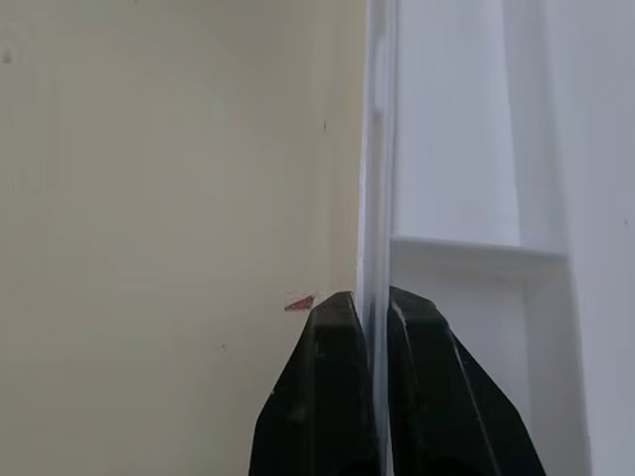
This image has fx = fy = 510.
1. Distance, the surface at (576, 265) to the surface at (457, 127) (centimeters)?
approximately 4.2 cm
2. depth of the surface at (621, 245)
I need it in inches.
approximately 4.4 in
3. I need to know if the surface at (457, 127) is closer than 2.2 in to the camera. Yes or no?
no
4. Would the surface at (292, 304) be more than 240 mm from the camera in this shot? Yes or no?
no
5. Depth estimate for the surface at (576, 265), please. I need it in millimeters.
approximately 111 mm
